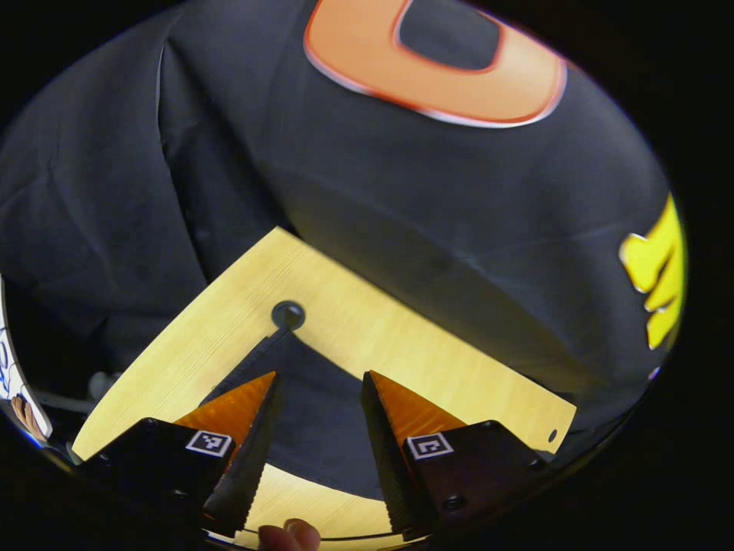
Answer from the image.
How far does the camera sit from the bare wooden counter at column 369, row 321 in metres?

0.386 meters

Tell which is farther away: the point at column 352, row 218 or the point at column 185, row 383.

the point at column 352, row 218

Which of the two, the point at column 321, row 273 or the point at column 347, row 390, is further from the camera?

the point at column 321, row 273

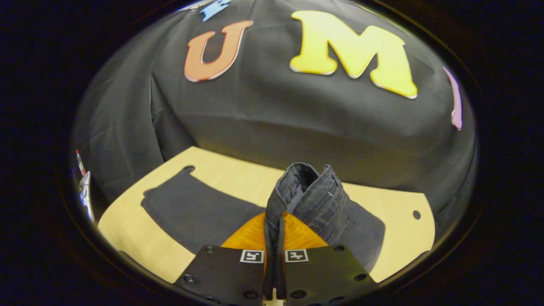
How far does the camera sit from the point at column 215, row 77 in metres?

0.400 meters

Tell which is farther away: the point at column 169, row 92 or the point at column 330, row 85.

the point at column 169, row 92

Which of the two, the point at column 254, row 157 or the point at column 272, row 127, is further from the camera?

the point at column 254, row 157

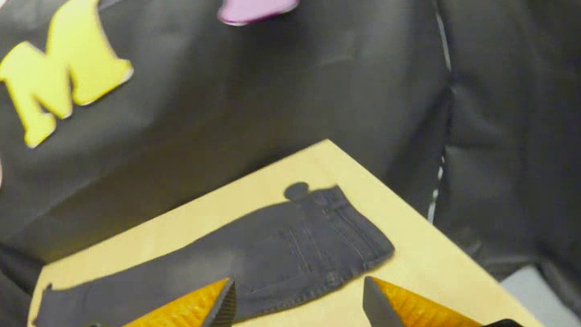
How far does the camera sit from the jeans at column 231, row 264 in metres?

0.351 meters

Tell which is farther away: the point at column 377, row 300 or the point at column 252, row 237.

the point at column 252, row 237

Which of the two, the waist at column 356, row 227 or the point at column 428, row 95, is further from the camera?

the point at column 428, row 95

